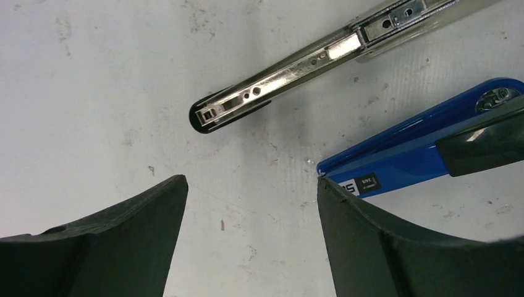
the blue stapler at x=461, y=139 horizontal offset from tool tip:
12 centimeters to the right
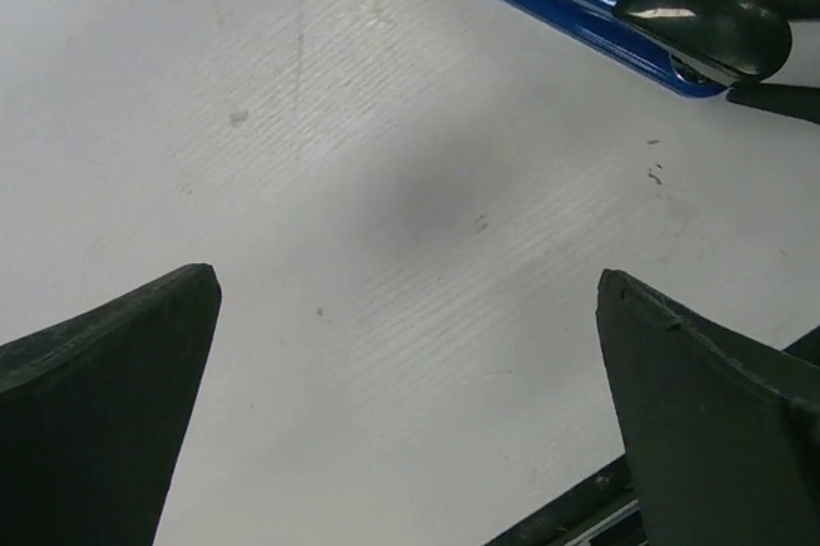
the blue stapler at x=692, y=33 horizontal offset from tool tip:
10 centimeters to the right
